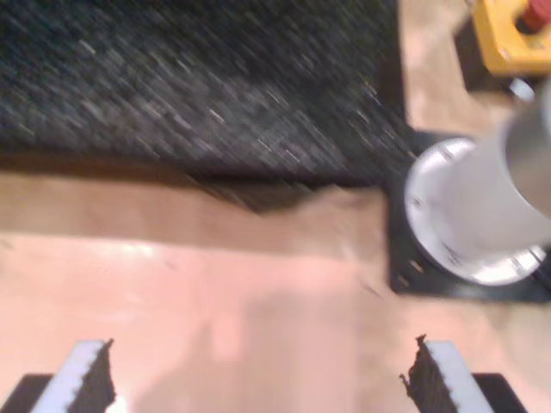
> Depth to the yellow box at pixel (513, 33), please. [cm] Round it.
44
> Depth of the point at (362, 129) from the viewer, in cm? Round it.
34
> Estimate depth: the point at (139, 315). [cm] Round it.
37
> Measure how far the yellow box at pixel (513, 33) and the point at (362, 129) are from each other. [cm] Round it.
19
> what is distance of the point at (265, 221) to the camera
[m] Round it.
0.40
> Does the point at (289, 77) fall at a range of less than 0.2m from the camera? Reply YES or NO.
NO.
